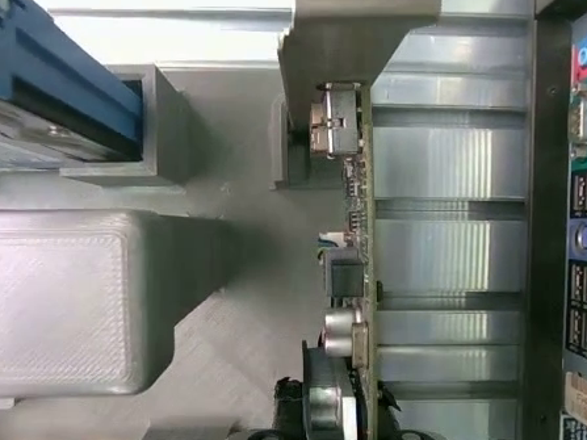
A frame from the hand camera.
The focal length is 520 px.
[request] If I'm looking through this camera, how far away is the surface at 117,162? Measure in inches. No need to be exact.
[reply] 7 in
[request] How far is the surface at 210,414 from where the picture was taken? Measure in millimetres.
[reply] 217 mm
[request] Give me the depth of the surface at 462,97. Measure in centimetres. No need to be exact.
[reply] 22 cm
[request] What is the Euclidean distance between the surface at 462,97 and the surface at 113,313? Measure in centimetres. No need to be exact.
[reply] 19 cm
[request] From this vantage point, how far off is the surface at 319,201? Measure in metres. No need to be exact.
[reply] 0.22 m
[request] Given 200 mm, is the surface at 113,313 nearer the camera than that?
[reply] yes
